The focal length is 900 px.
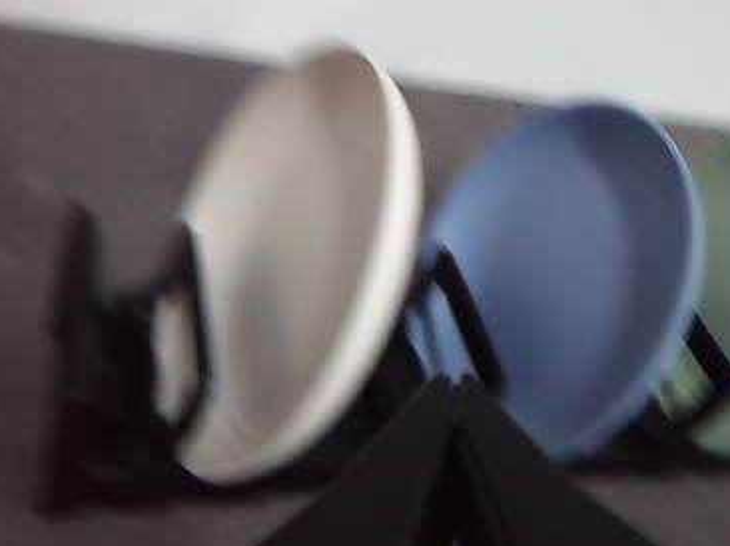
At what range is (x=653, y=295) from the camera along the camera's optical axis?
42.5cm

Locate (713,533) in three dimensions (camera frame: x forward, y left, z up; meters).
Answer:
(0.508, -0.197, -0.148)

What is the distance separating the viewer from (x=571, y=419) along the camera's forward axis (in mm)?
438

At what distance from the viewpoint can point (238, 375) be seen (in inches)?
16.43

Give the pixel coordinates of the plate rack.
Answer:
[100,401]

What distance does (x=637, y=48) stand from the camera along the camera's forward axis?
824 millimetres

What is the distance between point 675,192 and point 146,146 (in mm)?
363

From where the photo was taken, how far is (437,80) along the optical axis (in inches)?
31.45

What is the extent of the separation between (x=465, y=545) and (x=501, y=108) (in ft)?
2.46

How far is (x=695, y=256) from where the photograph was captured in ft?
1.34

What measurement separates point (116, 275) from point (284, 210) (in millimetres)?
125

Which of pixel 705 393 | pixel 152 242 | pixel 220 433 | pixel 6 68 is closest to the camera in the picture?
pixel 220 433

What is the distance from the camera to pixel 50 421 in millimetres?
447

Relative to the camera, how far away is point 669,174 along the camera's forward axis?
42.8 centimetres

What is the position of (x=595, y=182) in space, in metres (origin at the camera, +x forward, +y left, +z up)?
(0.479, -0.124, 0.049)

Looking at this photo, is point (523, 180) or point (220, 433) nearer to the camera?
point (220, 433)

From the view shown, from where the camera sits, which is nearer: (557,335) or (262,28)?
(557,335)

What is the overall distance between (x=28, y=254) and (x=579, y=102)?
0.31 meters
